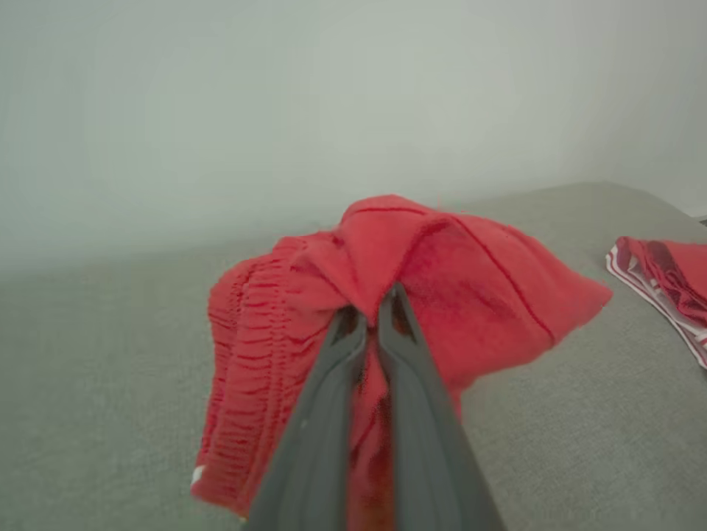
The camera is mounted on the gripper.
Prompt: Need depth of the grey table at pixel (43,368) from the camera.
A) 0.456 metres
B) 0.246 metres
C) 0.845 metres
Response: B)

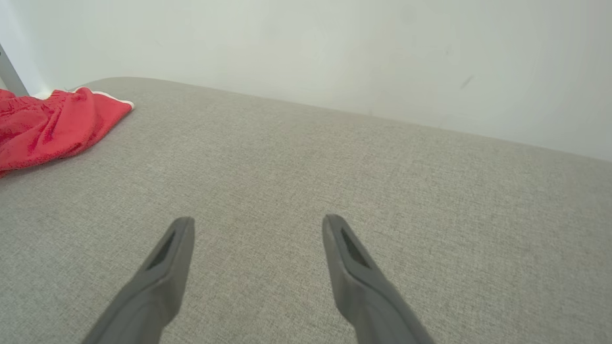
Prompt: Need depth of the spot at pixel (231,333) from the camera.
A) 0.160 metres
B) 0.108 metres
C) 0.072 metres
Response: A)

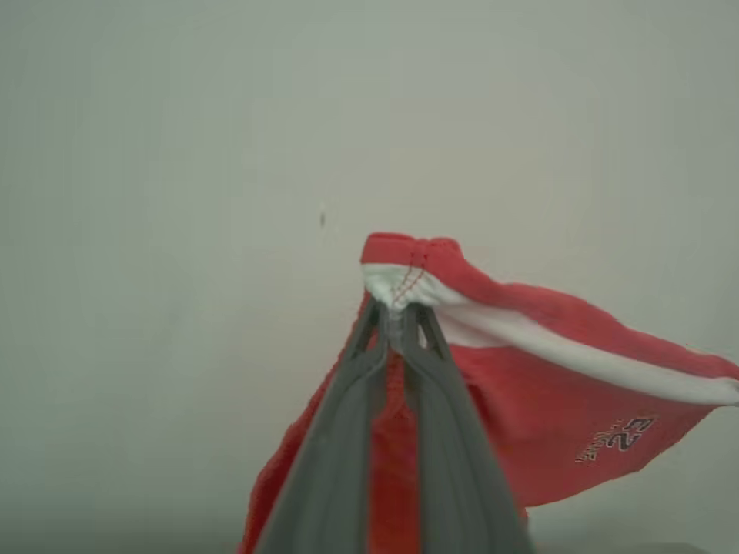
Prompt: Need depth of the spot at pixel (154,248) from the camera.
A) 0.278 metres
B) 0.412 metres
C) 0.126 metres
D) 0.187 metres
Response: A)

